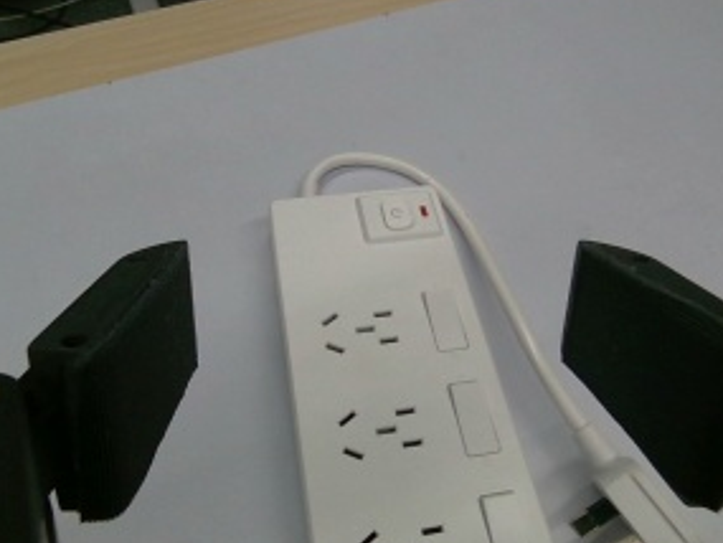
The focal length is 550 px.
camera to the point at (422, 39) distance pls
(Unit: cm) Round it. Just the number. 39
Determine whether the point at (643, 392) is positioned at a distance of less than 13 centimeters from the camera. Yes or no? Yes
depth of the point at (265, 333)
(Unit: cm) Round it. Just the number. 26
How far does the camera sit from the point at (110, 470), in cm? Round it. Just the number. 7
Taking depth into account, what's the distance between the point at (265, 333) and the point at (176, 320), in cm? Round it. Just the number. 17
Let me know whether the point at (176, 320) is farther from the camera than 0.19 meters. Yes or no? No
